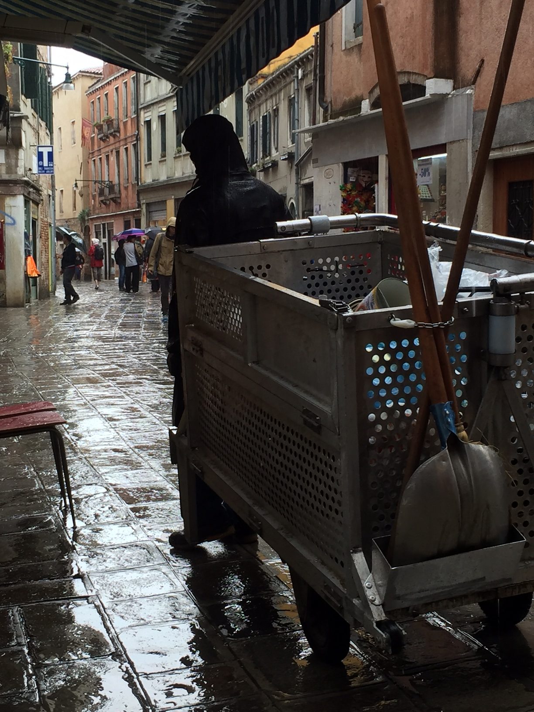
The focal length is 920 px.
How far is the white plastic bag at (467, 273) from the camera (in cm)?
332.6
